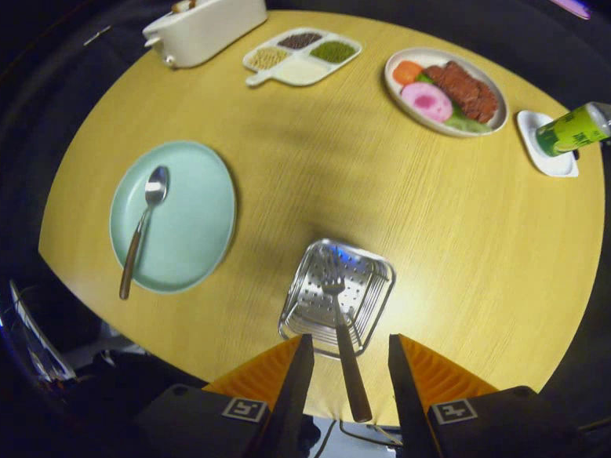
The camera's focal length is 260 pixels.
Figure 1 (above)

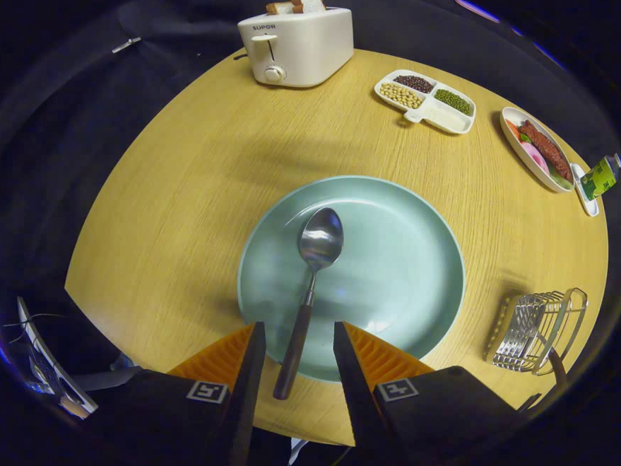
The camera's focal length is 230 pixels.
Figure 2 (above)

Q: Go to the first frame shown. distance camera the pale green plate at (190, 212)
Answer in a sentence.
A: The depth is 12.5 inches.
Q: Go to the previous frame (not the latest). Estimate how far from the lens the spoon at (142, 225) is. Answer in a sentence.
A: It's about 12.7 inches away.
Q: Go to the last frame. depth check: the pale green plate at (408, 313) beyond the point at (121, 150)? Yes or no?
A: No
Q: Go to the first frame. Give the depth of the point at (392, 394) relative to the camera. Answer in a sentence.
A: It's 10.3 inches away.
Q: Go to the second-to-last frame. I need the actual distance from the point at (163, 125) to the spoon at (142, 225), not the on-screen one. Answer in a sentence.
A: I get 7.4 inches.
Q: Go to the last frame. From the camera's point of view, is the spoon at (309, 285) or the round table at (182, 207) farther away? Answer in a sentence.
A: The round table is more distant.
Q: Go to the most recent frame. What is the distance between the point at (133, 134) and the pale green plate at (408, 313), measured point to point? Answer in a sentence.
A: I get 33.7 inches.
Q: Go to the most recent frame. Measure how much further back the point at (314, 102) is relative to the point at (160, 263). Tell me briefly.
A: Close to 2.7 inches.
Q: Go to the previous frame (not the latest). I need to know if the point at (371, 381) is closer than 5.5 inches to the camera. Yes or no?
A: No
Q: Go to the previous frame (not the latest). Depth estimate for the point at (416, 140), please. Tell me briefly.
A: Approximately 11.6 inches.
